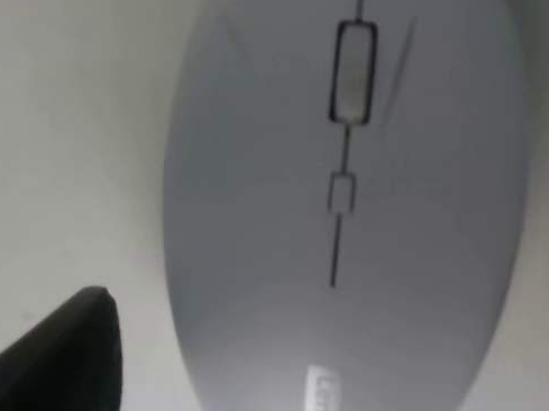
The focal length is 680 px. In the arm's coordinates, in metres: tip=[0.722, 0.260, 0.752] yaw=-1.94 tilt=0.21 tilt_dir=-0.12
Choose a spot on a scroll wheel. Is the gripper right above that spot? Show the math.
Scroll wheel: at (354, 72)
Where the gripper would land: (332, 311)
Error right in the picture ≈ 0.003 m
Error up in the picture ≈ 0.044 m
Picture right, in the arm's axes = (cos(yaw), sin(yaw)) = (cos(-1.94), sin(-1.94)) = (-0.361, -0.933)
Picture up, in the arm's axes = (-sin(yaw), cos(yaw)) = (0.933, -0.361)
Move = error right × picture right + error up × picture up = 0.003 × (-0.361, -0.933) + 0.044 × (0.933, -0.361) = (0.040, -0.019) m
Goal = tip + move = (0.722, 0.260) + (0.040, -0.019) = (0.762, 0.241) m
Distance to move = √(0.040² + (-0.019)²) = 0.044 m
Lined up (within 0.02 m)? 0.044 ≥ 0.02, so no
